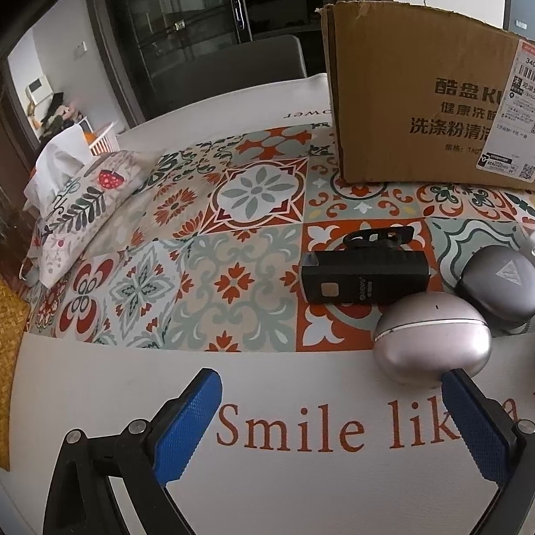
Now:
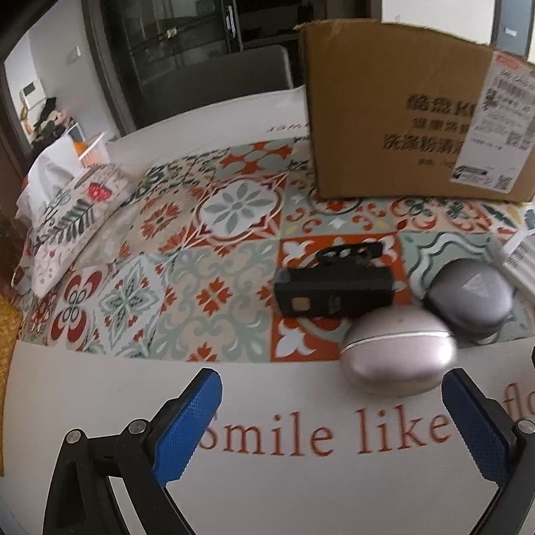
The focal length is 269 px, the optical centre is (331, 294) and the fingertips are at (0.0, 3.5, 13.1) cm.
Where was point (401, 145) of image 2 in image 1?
[429, 129]
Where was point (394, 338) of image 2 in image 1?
[428, 325]
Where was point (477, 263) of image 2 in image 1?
[507, 250]
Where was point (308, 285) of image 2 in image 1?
[337, 270]
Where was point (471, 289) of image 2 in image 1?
[504, 276]
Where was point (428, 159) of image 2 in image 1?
[455, 145]
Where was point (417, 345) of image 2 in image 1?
[451, 333]
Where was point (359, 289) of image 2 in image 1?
[391, 273]
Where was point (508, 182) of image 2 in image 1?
[532, 171]
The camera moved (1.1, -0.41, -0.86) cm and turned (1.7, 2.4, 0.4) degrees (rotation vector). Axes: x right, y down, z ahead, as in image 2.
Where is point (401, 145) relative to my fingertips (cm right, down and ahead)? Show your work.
Match in image 1: (429, 129)
Lens distortion: too large to triangulate
Depth: about 17.8 cm
Right of the camera: about 5.4 cm
Down from the camera: about -11.5 cm
From the fingertips = (right, down, depth) - fingertips = (5.4, -11.5, 17.8) - (0.0, 3.5, 13.1) = (5.4, -15.0, 4.7) cm
Between the fingers? no
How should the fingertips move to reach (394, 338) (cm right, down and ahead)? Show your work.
Match in image 1: (428, 325)
Lens distortion: too large to triangulate
Depth: about 13.1 cm
Right of the camera = (x - centre x) * depth / focal length = (394 - 331) * 13.1 / 269 = 3.1 cm
Down from the camera = (y - centre y) * depth / focal length = (338 - 294) * 13.1 / 269 = 2.1 cm
From the fingertips = (right, down, depth) - fingertips = (3.1, 2.1, 13.1) - (0.0, 3.5, 13.1) = (3.1, -1.4, 0.0) cm
Between the fingers? maybe
